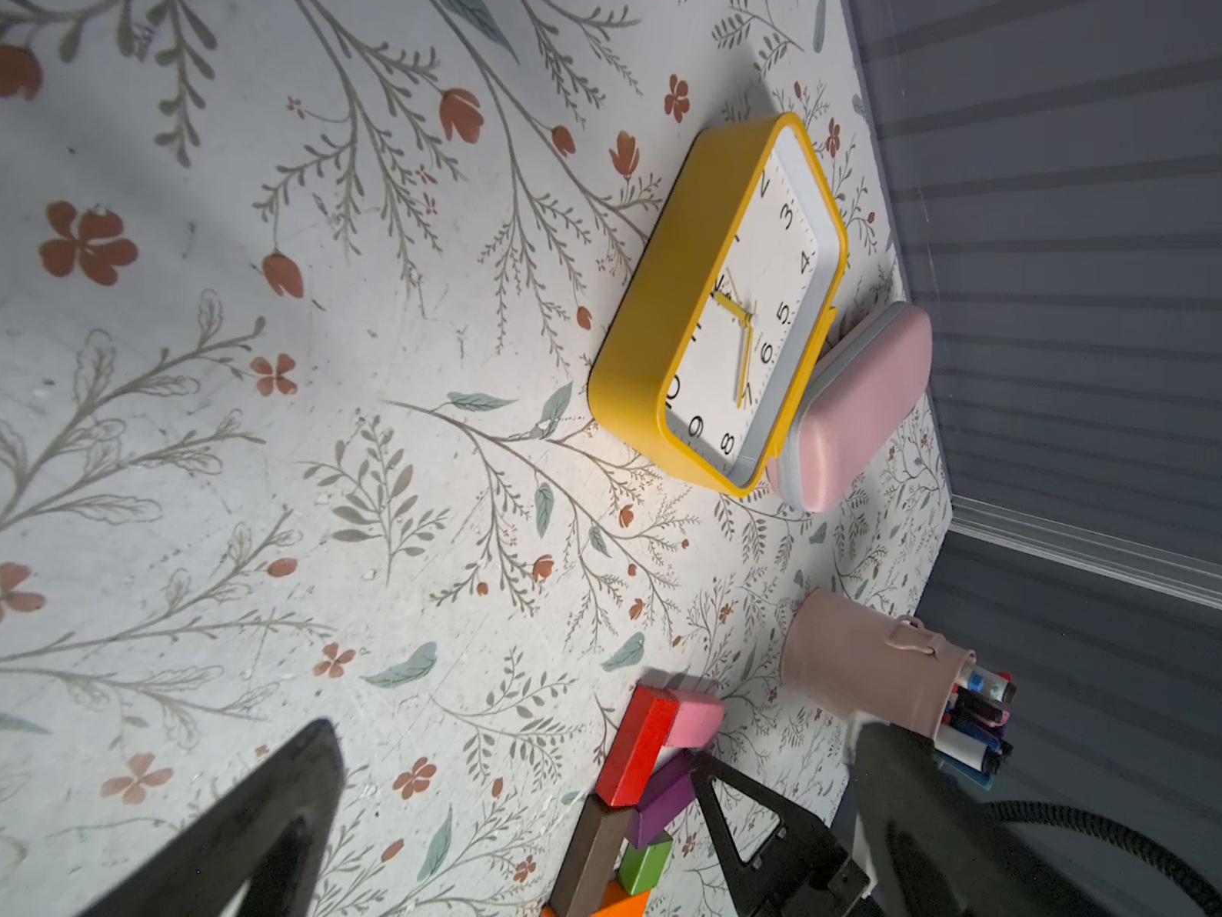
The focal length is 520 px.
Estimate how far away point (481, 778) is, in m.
0.234
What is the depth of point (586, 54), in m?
0.193
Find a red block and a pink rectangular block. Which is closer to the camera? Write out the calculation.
Red block: at (650, 716), depth ≈ 29.1 cm
Pink rectangular block: at (701, 710), depth ≈ 32.5 cm
Comparison: 29.1 < 32.5
Closer: red block
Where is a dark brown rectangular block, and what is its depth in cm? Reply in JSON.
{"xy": [598, 835], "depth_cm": 28.2}
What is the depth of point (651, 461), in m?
0.255
